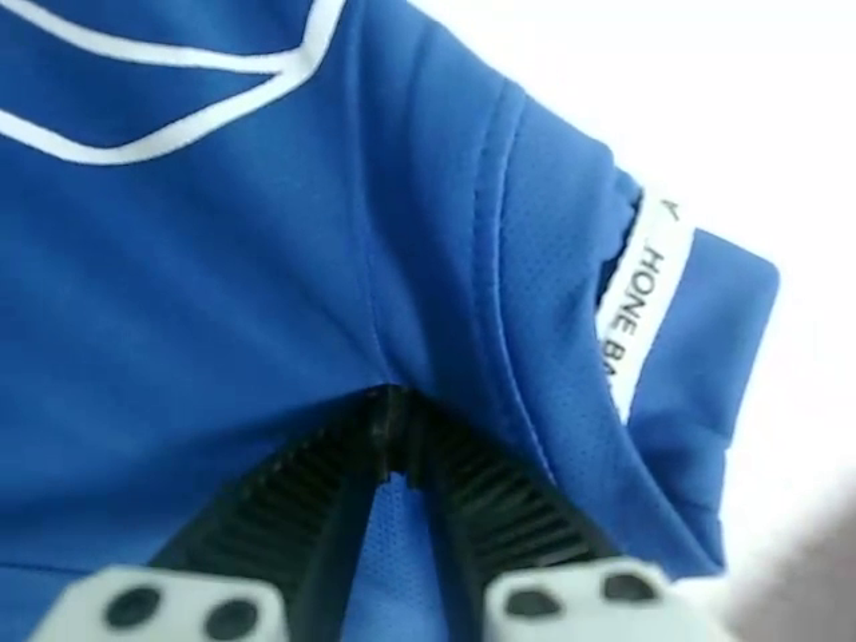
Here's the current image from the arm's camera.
The longest visible dimension of the white label at x=644, y=301 is 3 centimeters.
Measured from the camera, the white label at x=644, y=301 is 11 centimeters away.
